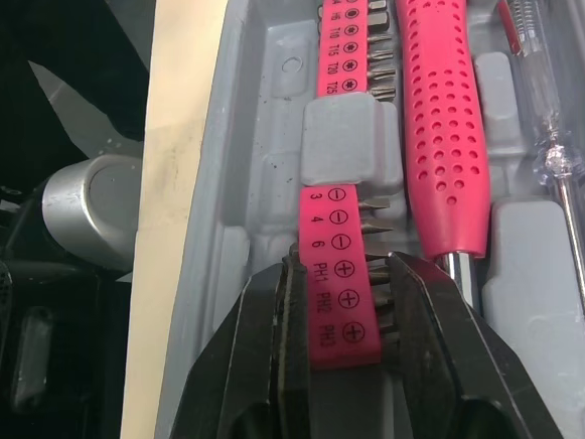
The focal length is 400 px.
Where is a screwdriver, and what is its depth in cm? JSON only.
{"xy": [447, 160], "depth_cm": 10.6}
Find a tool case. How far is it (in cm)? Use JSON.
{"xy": [261, 134], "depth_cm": 13.8}
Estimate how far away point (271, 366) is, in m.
0.061
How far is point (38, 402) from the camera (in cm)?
21.8
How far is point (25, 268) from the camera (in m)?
0.233
